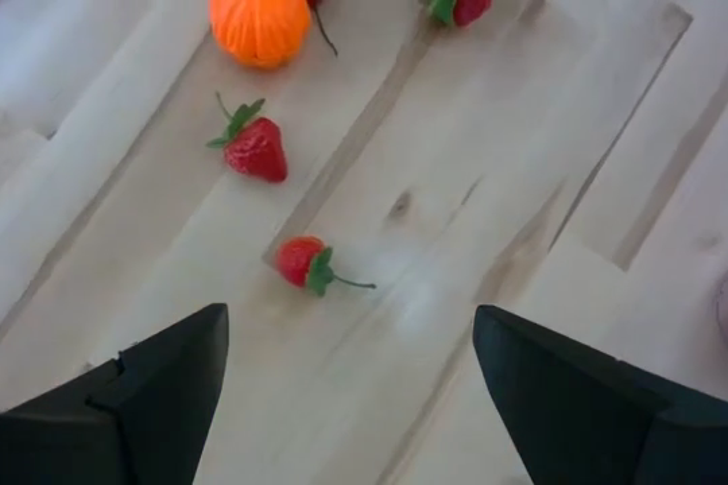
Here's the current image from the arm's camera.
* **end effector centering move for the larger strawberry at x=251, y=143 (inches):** 1.6 left / 1.2 up
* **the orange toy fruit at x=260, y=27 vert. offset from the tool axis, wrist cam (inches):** 3.3 up
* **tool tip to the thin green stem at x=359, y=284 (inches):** 5.0
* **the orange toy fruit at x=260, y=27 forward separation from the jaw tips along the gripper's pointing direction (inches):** 5.6
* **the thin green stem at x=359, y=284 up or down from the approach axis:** down
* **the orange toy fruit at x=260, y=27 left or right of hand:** left
